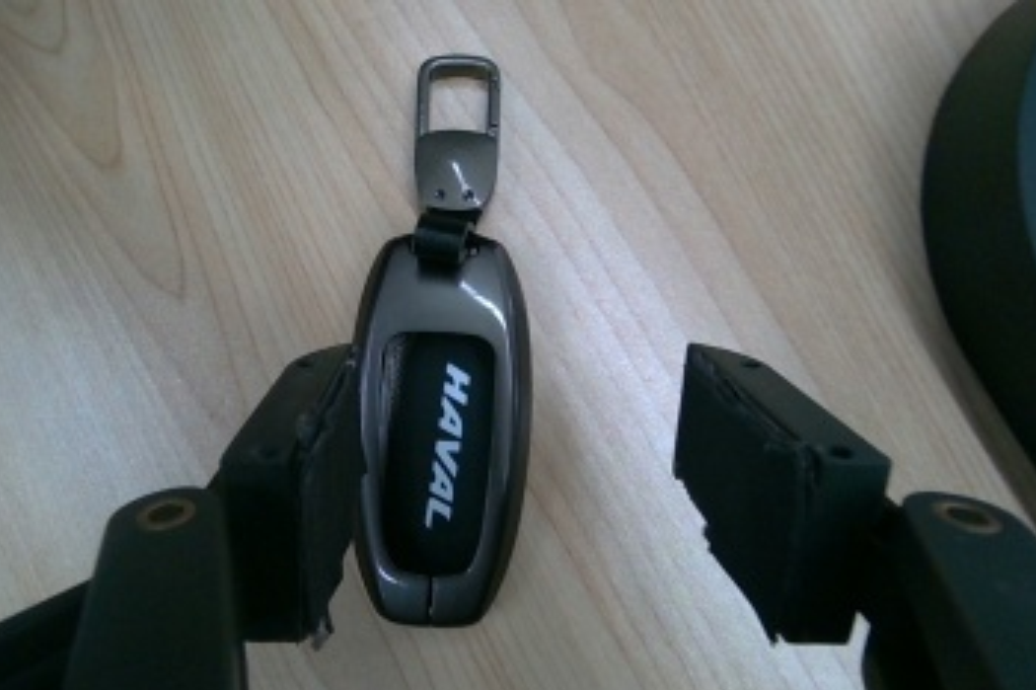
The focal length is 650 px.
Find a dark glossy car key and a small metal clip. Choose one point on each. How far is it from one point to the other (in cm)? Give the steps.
Dark glossy car key: at (442, 327), depth: about 14.2 cm
Small metal clip: at (457, 155), depth: about 15.7 cm
Gap in the image plane: about 4.3 cm
Depth gap = 15.7 - 14.2 = 1.5 cm
Total distance = sqrt(gap in the image plane^2 + depth gap^2) = sqrt(4.3^2 + 1.5^2) = 4.6 cm
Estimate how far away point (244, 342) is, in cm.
16.2
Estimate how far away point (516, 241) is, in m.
0.16
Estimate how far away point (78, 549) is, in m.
0.16
